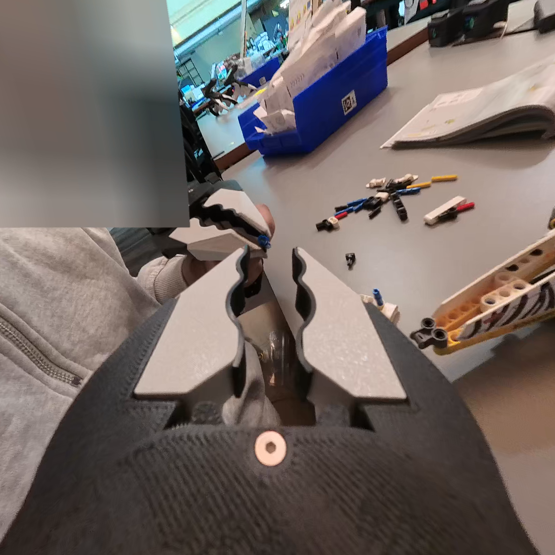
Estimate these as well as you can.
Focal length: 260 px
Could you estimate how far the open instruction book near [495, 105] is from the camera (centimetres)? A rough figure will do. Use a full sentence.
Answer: From where the picture was taken, the open instruction book near [495, 105] is about 28 cm away.
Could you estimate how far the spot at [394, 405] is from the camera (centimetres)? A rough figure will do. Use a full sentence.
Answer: From where the picture was taken, the spot at [394, 405] is about 6 cm away.
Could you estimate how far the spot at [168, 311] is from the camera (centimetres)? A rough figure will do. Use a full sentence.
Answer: From where the picture was taken, the spot at [168, 311] is about 9 cm away.
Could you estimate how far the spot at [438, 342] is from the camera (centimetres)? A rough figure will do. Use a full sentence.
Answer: From where the picture was taken, the spot at [438, 342] is about 13 cm away.
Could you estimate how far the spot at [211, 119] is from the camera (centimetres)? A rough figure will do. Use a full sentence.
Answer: From where the picture was taken, the spot at [211, 119] is about 159 cm away.
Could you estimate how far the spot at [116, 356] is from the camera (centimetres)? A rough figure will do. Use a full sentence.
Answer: From where the picture was taken, the spot at [116, 356] is about 7 cm away.
